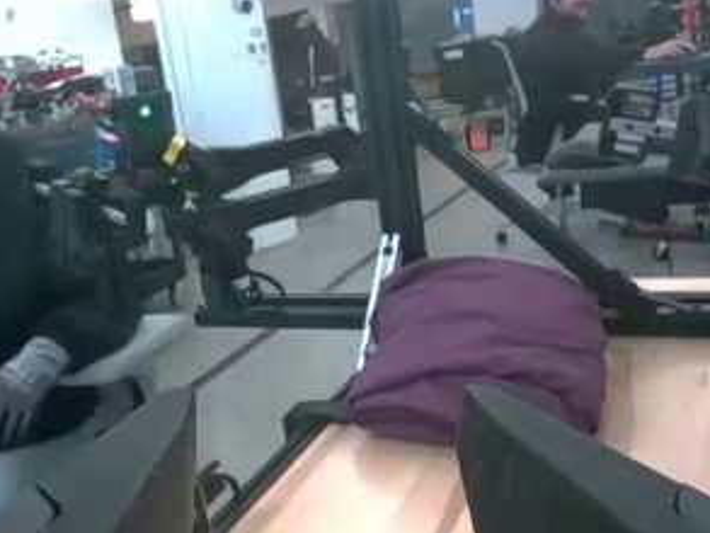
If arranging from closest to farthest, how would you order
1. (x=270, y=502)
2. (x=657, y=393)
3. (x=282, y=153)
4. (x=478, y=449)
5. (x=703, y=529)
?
(x=703, y=529) → (x=478, y=449) → (x=270, y=502) → (x=657, y=393) → (x=282, y=153)

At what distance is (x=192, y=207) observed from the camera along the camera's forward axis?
0.928 m

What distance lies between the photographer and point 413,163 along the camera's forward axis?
823 mm

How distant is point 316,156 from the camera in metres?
0.909

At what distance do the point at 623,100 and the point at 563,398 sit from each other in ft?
0.776

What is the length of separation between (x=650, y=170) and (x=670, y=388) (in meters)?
0.175

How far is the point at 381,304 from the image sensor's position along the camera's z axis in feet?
2.509

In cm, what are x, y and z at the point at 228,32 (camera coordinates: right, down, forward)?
(-65.4, -119.8, 400.9)

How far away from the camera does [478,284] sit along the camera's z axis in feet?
2.352

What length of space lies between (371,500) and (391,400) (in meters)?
0.085

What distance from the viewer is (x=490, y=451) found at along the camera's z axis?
0.097 meters

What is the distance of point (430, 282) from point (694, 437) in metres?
0.256

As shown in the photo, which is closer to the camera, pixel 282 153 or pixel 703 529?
pixel 703 529

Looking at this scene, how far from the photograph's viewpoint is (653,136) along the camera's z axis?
2.027ft

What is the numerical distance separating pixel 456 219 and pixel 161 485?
0.792 metres

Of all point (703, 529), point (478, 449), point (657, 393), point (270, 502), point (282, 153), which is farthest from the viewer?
point (282, 153)

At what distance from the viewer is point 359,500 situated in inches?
21.63

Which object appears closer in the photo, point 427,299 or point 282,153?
point 427,299

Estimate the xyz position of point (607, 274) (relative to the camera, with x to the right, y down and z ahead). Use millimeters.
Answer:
(234, 8, 781)

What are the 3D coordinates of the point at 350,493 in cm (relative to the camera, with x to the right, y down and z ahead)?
(-0.5, 16.0, 55.8)

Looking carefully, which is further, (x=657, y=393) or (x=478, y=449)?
(x=657, y=393)

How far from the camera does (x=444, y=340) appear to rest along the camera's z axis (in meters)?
0.634

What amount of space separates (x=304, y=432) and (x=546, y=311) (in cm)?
22.6
